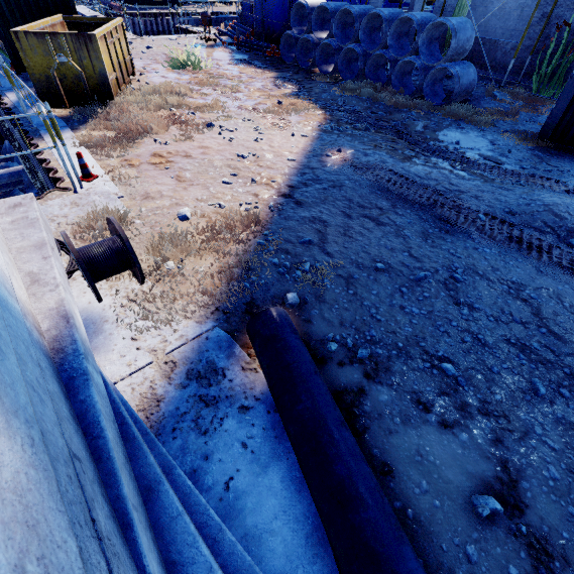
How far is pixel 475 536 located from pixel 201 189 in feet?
19.5

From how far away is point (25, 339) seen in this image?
51.4 inches

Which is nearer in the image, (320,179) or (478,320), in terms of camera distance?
(478,320)

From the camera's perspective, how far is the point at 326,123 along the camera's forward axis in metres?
9.15

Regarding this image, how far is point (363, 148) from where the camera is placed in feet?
24.7

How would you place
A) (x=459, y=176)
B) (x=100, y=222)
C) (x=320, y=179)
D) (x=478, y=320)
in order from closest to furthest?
(x=478, y=320) < (x=100, y=222) < (x=320, y=179) < (x=459, y=176)

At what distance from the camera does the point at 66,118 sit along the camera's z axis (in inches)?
329

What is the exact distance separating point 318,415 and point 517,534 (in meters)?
1.71

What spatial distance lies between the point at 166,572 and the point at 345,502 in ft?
4.05

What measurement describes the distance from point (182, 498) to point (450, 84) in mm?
15524

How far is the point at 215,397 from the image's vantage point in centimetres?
313

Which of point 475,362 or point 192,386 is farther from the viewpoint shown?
point 475,362

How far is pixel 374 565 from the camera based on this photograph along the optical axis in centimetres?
194

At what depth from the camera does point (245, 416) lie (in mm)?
3013

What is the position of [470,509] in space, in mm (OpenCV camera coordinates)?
(1433, 1736, 2525)

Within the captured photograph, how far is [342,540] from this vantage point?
6.83ft

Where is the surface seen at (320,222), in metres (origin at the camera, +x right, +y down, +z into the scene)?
(0.56, -1.09, 5.40)

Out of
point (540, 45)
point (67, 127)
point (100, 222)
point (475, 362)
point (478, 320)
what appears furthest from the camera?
point (540, 45)

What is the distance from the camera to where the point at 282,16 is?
50.9 ft

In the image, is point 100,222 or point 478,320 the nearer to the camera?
point 478,320

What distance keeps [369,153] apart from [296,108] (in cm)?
370

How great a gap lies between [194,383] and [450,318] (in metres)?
3.03

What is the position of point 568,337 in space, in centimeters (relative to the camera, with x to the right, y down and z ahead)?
(326, 58, 371)
